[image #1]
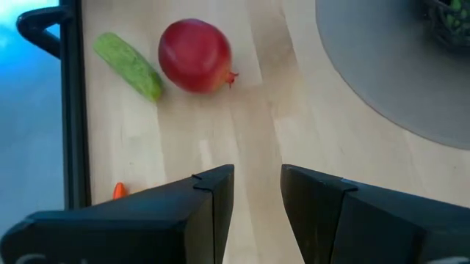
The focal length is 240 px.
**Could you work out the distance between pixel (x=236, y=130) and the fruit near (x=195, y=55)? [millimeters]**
98 millimeters.

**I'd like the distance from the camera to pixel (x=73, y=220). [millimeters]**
37 millimeters.

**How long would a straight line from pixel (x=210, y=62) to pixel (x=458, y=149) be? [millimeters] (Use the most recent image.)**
280 millimeters.

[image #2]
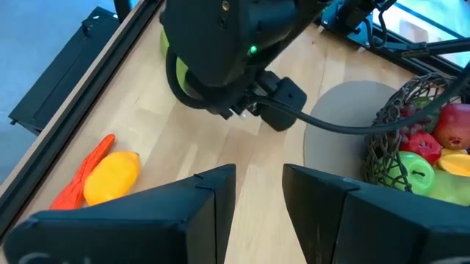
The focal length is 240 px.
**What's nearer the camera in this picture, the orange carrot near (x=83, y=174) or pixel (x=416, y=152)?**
The orange carrot near (x=83, y=174).

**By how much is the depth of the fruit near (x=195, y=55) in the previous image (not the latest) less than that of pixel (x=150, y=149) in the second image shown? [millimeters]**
88 millimeters.

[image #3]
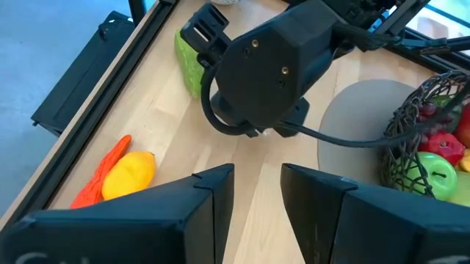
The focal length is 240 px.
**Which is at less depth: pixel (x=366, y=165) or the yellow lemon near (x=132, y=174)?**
The yellow lemon near (x=132, y=174).

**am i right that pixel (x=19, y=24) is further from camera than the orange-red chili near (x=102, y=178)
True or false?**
True.

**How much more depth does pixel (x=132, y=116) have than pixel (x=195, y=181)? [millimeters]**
275 millimeters.

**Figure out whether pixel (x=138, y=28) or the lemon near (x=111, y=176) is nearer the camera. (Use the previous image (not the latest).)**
The lemon near (x=111, y=176).

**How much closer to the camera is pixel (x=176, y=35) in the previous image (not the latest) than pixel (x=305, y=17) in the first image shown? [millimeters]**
156 millimeters.

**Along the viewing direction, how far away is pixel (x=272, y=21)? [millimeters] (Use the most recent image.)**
142 millimeters.

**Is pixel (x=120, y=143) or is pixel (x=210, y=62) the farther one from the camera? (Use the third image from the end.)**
Pixel (x=120, y=143).

